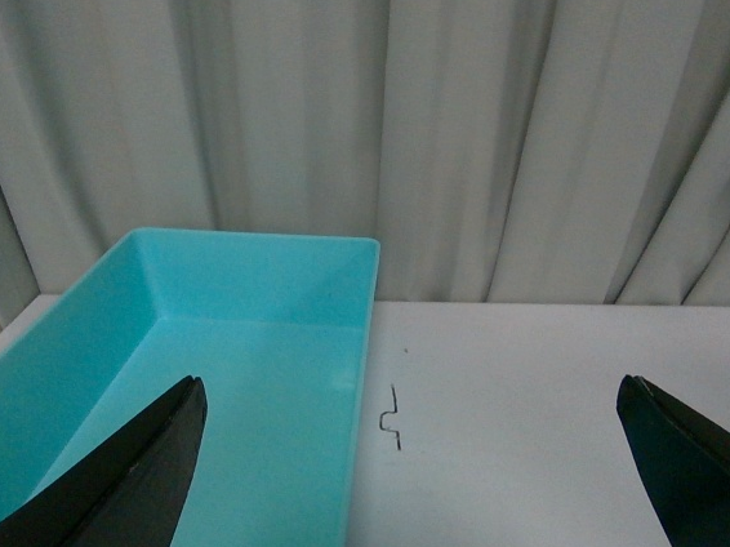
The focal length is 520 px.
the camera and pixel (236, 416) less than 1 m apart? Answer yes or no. Yes
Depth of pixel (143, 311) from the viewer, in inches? Somewhere near 19.9 in.
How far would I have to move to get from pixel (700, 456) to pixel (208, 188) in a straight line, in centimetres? Around 46.9 cm, point to point.
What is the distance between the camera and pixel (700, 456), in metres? Its depth is about 0.080 m.
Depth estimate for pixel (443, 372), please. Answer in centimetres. 48.0 cm or so.
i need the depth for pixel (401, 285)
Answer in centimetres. 55.8 cm, roughly.
